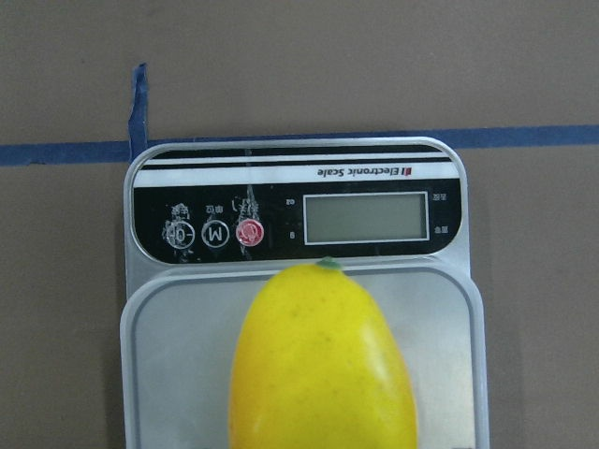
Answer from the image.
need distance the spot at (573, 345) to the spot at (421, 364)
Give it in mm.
95 millimeters.
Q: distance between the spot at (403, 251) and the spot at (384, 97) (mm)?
76 millimeters.
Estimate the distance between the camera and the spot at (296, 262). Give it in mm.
186 millimeters.
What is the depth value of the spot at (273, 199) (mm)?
186 millimeters.
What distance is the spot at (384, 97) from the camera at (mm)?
209 millimeters.
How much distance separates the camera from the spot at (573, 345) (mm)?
216 millimeters.
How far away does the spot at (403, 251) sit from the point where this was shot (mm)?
189 millimeters.
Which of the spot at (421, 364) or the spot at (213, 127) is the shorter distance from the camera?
The spot at (421, 364).
